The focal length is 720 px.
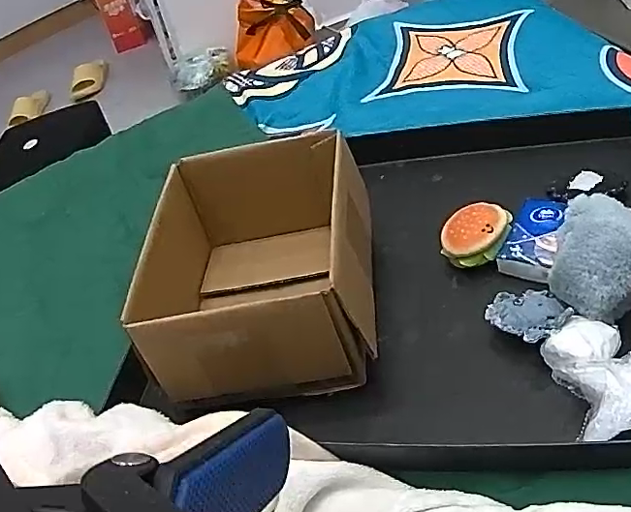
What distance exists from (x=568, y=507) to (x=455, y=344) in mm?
161

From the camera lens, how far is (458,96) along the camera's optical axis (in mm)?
737

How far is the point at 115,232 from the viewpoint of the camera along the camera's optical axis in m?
0.743

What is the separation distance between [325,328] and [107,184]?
1.538ft

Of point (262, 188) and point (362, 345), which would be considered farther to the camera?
point (262, 188)

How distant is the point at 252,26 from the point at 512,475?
1.422 meters

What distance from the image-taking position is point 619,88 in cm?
65.6

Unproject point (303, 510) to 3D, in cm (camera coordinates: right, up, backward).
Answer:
(-1.3, -15.0, -41.3)

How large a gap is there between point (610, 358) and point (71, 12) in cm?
275.0

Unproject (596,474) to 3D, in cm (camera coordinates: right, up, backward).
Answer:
(16.0, -13.2, -39.0)

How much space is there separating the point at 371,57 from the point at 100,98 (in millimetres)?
1442

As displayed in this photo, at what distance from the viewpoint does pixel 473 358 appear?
48.3 cm

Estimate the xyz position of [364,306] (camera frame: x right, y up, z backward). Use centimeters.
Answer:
(3.3, -3.4, -49.3)

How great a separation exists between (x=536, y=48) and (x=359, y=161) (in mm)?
256

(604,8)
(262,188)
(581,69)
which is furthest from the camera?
(604,8)

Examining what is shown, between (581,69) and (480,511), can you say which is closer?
(480,511)

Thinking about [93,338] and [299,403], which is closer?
[299,403]

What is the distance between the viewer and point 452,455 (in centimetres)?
40.9

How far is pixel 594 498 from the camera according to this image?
1.250 feet

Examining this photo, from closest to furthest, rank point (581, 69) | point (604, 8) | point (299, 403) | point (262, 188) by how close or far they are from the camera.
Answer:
point (299, 403) → point (262, 188) → point (581, 69) → point (604, 8)

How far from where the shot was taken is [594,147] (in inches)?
23.69

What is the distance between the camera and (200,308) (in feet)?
1.935

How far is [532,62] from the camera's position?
0.743 m
